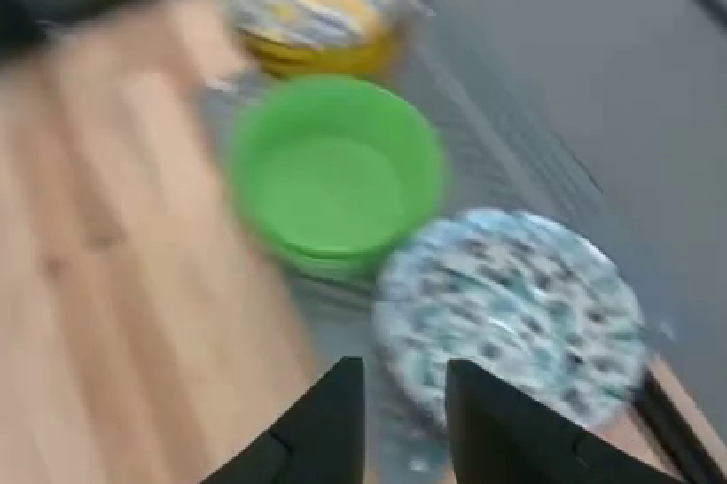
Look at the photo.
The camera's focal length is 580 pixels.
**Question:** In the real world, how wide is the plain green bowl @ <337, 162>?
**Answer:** It's about 0.119 m across.

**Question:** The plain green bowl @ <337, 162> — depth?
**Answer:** 0.356 m, roughly.

